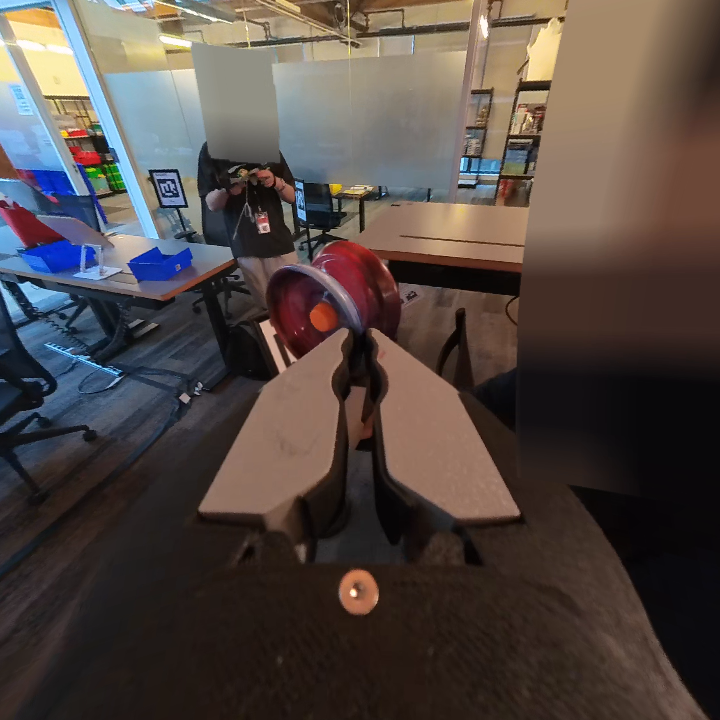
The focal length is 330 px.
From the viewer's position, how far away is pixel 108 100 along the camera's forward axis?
3620 millimetres

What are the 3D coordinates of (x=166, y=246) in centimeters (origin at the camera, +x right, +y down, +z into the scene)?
(-136.6, -80.4, 236.3)

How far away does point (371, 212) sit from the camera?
398.8cm

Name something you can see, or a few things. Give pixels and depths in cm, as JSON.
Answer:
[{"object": "dark red yoyo", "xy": [334, 295], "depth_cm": 12.9}]

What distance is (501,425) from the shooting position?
8.5 cm

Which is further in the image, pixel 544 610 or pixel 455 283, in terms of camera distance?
pixel 455 283

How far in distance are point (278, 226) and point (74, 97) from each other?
4481 mm

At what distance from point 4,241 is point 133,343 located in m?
1.150

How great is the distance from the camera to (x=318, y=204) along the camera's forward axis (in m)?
4.020

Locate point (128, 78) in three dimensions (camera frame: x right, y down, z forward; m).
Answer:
(-2.373, -2.893, 3.445)

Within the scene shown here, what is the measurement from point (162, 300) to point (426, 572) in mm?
1998

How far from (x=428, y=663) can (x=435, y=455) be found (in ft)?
0.127

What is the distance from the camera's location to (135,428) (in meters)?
2.026

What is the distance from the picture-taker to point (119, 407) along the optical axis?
85.65 inches

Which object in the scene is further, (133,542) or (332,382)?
(332,382)

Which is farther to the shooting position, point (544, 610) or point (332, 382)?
point (332, 382)

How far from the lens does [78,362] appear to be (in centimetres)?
259.2

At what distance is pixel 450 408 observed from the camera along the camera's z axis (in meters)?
0.090
